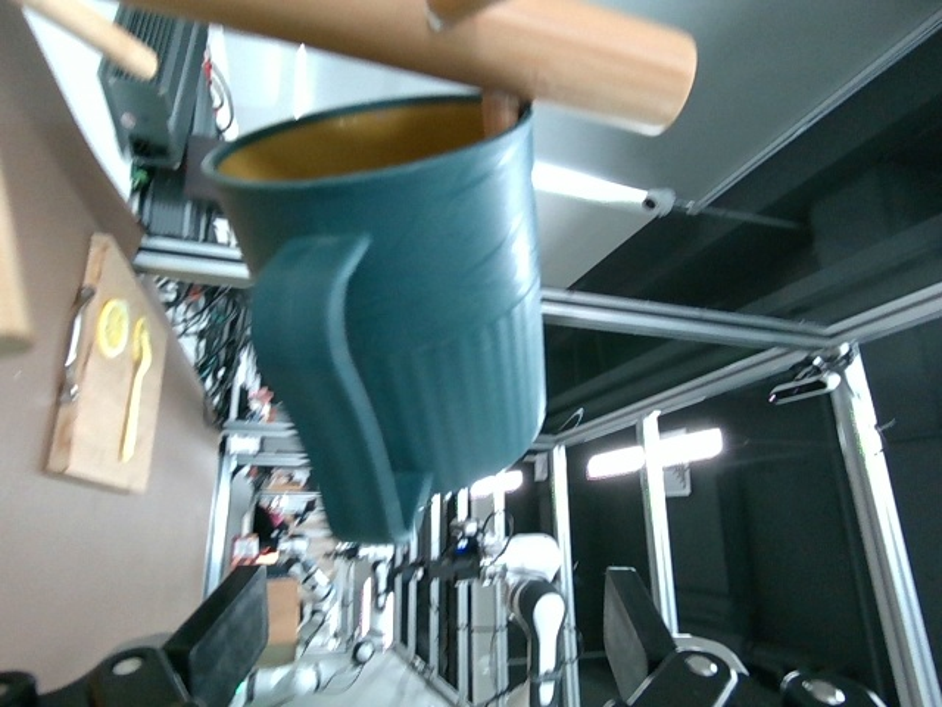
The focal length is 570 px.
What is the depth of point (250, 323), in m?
0.124
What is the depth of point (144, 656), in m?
0.106
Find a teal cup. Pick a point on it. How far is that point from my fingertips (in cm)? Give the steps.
Where the fingertips would meet: pixel (440, 575), depth ≈ 16.4 cm
Teal cup: pixel (384, 220), depth ≈ 12.3 cm
Ahead = object depth - fingertip depth = 12.3 - 16.4 = -4.1 cm
Right of the fingertips ≈ -0.9 cm
Down from the fingertips ≈ -9.2 cm
Distance = √(ahead² + right² + down²) = √((-4.1)² + (-0.9)² + (-9.2)²) = 10.1 cm
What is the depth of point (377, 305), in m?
0.132
